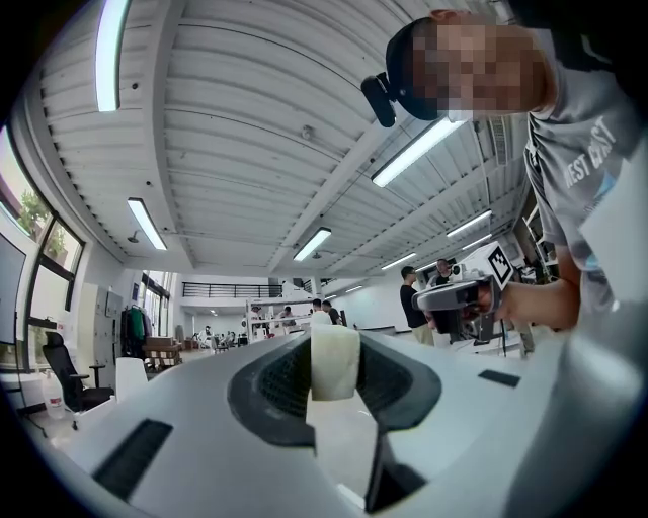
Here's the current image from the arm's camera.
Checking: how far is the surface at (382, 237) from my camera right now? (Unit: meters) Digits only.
3.478

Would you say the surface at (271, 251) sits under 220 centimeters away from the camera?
No.

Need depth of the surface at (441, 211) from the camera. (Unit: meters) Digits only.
2.922

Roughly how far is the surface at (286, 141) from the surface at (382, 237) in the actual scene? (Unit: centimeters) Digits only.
286.2

